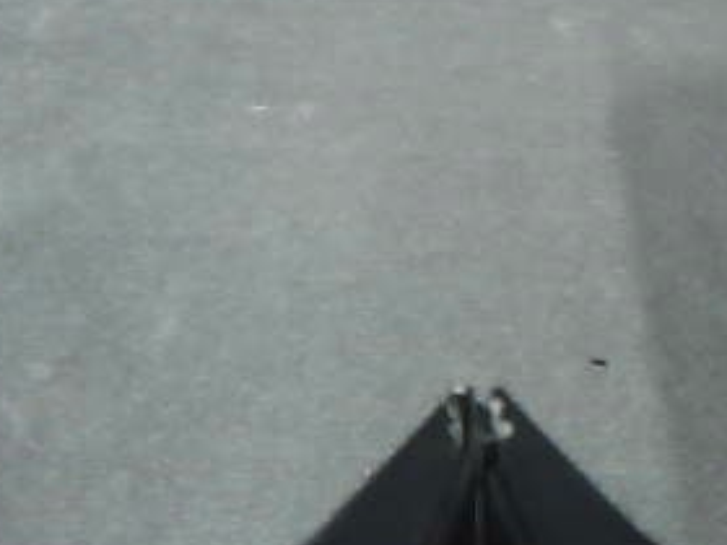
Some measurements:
Q1. Which has the lower depth value, pixel (162, 86) or pixel (551, 522)?
A1. pixel (551, 522)

Q2. Which has the lower depth value, pixel (29, 380) or pixel (523, 19)?
A2. pixel (29, 380)

Q3. Which has the lower depth value, pixel (61, 507) or pixel (312, 198)?
A3. pixel (61, 507)

Q4. Tell me the distance from the viewpoint to pixel (414, 48). Give it in inches. Number only.
A4. 17.1

Q5. How far would I have to move to get from pixel (29, 380) to pixel (312, 198) in a straight line, in inches? Number only.
A5. 4.0

Q6. Distance, pixel (414, 48) to pixel (551, 522), in inches? Number only.
A6. 13.9

Q7. what is distance between pixel (162, 86) and pixel (61, 507)
Give it in inches. Number only.
A7. 7.3

